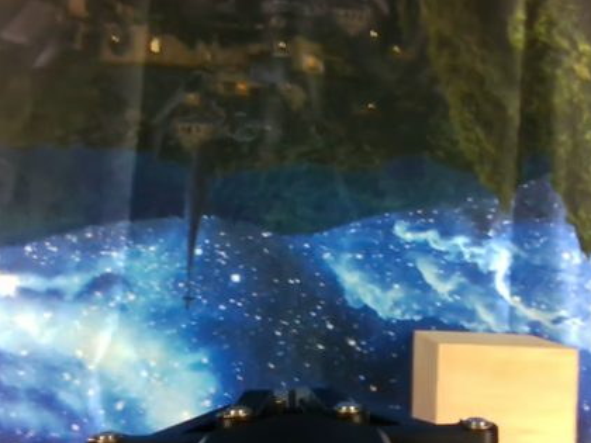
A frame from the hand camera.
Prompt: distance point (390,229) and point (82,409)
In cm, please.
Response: About 17.9 centimetres.

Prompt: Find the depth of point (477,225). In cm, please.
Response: About 32.1 centimetres.

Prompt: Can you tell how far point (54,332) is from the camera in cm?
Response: About 32.0 centimetres.

